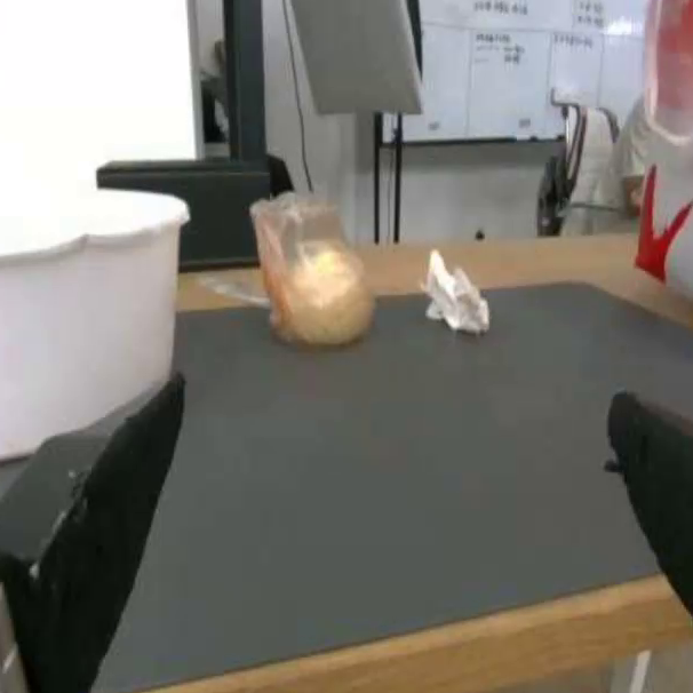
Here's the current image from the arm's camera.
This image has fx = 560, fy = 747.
the plastic bag at (316, 284) camera depth ... 17.3 inches
the plastic bag at (316, 284) width ... 3.2 inches
the small white tissue at (456, 303) depth estimate ... 19.0 inches
